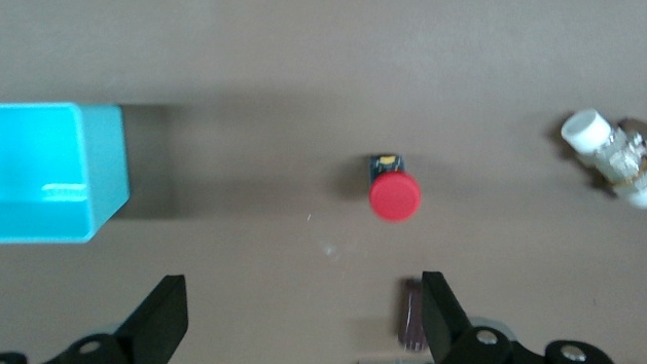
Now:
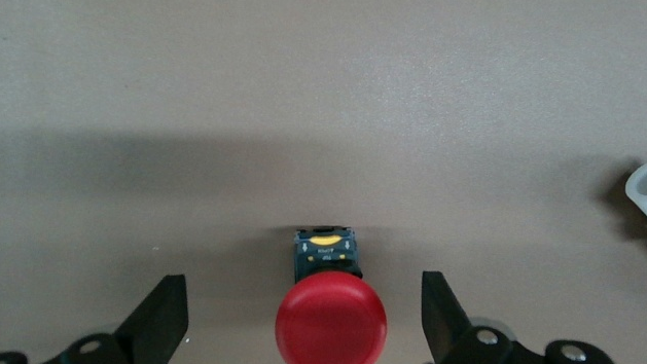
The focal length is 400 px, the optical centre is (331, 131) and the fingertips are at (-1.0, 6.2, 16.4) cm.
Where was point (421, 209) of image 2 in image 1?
[439, 144]
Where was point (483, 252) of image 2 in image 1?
[476, 169]
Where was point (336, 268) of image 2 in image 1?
[395, 171]
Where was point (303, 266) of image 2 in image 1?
[377, 173]
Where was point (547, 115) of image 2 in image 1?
[515, 81]
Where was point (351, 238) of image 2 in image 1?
[401, 158]
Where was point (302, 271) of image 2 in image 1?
[376, 174]
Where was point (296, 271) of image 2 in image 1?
[373, 176]
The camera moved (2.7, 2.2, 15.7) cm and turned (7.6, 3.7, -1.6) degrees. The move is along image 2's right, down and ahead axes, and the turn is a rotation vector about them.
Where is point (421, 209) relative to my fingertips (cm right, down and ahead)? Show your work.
Same point in image 1: (439, 144)
Lens distortion: small
With the camera's turn undone = (439, 144) rotated by (-7.6, -3.7, 1.6) degrees = (412, 200)
Shift in x = 412 - 421 = -9 px, too small to triangulate
Depth ≈ 21.3 cm
Right of the camera = (x - centre x) · depth / focal length = (421 - 331) · 21.3 / 400 = 4.8 cm
Down from the camera = (y - centre y) · depth / focal length = (209 - 131) · 21.3 / 400 = 4.2 cm
Offset = (right, down, depth) - fingertips = (4.8, 4.2, 21.3) - (-1.0, 6.2, 16.4) = (5.8, -2.0, 4.9) cm
Would closing now pinch that exact spot? no
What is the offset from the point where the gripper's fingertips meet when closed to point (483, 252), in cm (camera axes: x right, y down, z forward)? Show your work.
Same point in image 1: (476, 169)
Lens distortion: small
With the camera's turn undone = (476, 169) rotated by (-7.6, -3.7, 1.6) degrees = (448, 226)
Shift in x = 448 - 483 = -35 px
Pixels from centre = 448 - 331 = 117 px
Depth = (focal length · move right - pixels from centre · move ahead) / shift = (400 · 2.7 - 117 · 15.7) / (-35) = (1080 - 1836.9) / (-35) = -756.9 / (-35) = 21.6 cm
Right of the camera = (x - centre x) · depth / focal length = (483 - 331) · 21.6 / 400 = 8.2 cm
Down from the camera = (y - centre y) · depth / focal length = (252 - 131) · 21.6 / 400 = 6.5 cm
Offset = (right, down, depth) - fingertips = (8.2, 6.5, 21.6) - (-1.0, 6.2, 16.4) = (9.2, 0.3, 5.2) cm
Would closing now pinch that exact spot? no
